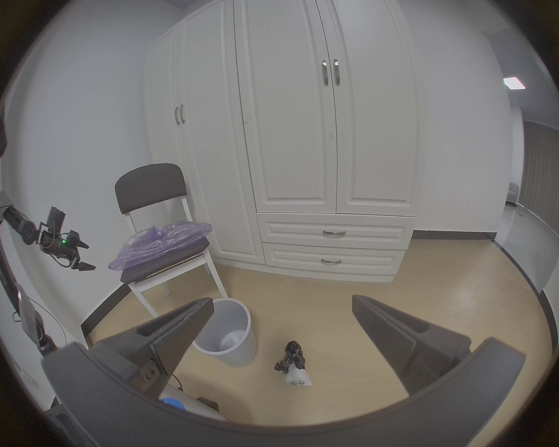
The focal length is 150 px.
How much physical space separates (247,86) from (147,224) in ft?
4.09

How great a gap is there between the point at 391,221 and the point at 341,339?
57.9cm

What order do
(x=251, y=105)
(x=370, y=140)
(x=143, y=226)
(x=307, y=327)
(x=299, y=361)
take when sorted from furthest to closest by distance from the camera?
1. (x=143, y=226)
2. (x=307, y=327)
3. (x=251, y=105)
4. (x=370, y=140)
5. (x=299, y=361)

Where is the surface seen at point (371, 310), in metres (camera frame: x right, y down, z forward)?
(0.052, 0.049, 0.070)

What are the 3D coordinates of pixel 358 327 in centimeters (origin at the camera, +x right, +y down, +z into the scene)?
(37.0, 48.3, 57.2)

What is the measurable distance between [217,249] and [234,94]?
0.95 m

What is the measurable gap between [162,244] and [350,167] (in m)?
0.80

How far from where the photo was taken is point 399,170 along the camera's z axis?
19.92 inches

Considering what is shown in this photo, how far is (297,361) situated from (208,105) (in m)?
1.13

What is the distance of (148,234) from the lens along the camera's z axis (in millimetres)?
555

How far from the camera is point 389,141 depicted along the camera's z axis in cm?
47.2

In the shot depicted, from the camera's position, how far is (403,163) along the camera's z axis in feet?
1.60

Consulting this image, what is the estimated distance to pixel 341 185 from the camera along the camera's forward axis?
61.2 cm

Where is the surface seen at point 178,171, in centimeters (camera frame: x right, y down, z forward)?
(-55.5, -28.8, 71.3)

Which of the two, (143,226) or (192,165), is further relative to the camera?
(143,226)

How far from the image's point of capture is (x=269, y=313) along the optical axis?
2.341 ft

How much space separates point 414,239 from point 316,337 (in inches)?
49.60

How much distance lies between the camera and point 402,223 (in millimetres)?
586

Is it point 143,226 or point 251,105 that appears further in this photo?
point 143,226

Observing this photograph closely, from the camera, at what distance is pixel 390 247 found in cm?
65.3

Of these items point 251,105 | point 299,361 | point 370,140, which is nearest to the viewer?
point 299,361

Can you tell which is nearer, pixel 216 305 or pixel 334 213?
pixel 216 305

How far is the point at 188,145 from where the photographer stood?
0.72 metres
